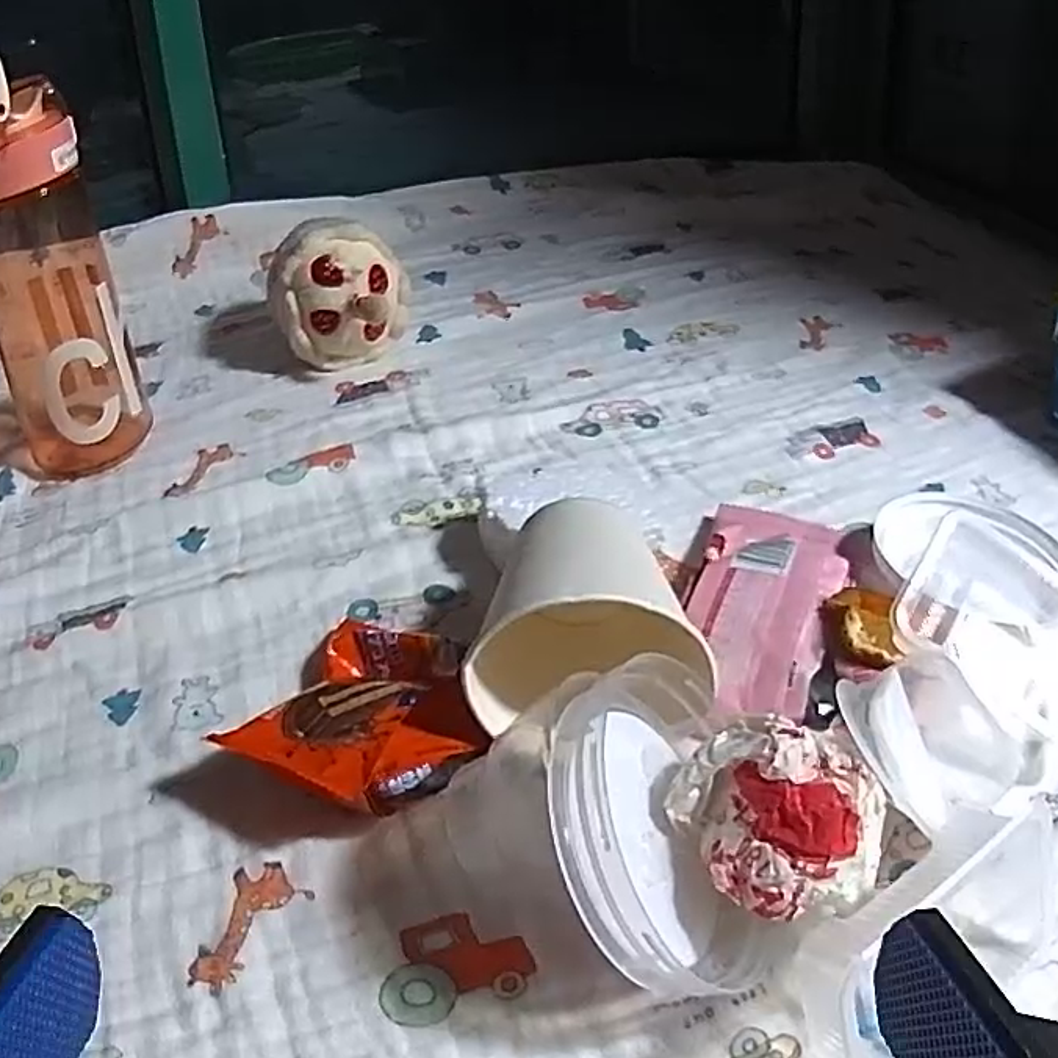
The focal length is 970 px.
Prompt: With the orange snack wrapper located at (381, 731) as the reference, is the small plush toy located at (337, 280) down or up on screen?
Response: Up.

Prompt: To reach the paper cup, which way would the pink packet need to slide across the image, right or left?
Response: Left.

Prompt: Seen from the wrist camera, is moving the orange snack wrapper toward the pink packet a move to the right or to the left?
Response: Right.

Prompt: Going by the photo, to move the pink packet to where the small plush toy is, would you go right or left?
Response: Left.

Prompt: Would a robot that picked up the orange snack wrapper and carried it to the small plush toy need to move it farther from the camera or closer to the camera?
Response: Farther.

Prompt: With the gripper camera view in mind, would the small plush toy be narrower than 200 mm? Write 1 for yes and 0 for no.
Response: 1

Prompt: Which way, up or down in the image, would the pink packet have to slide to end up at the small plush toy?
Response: Up.

